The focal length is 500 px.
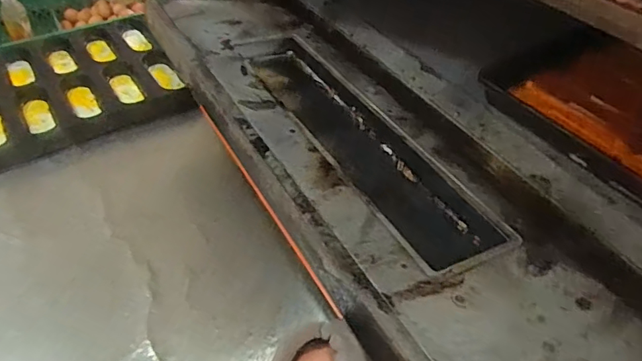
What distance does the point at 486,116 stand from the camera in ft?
2.464

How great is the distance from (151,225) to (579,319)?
64.5 cm

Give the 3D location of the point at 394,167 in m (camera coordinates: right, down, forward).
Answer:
(0.103, -0.020, 0.722)

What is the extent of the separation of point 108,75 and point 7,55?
0.293 m

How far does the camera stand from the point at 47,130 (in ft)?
3.260

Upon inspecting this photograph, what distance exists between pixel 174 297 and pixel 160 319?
4.0cm

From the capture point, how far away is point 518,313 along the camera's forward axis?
0.503 meters

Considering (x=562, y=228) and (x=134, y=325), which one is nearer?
(x=562, y=228)

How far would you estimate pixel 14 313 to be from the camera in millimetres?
741

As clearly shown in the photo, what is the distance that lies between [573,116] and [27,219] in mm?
891

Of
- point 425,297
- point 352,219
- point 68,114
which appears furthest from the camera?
point 68,114

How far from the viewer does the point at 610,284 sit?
56.3 cm

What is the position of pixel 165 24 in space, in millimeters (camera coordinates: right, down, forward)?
(-279, -280, 855)

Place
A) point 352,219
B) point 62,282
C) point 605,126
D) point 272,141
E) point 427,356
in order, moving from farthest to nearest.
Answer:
1. point 62,282
2. point 605,126
3. point 272,141
4. point 352,219
5. point 427,356

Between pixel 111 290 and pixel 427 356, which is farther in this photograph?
pixel 111 290

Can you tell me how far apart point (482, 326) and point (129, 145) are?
2.504 feet

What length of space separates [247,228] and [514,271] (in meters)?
0.444

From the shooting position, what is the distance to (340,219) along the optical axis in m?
0.555

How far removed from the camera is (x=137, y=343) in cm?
69.8

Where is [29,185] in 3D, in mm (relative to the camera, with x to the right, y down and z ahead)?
(-546, 9, 903)

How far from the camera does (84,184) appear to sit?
90.1 centimetres

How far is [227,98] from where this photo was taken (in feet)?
2.292

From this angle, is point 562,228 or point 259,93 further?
point 259,93
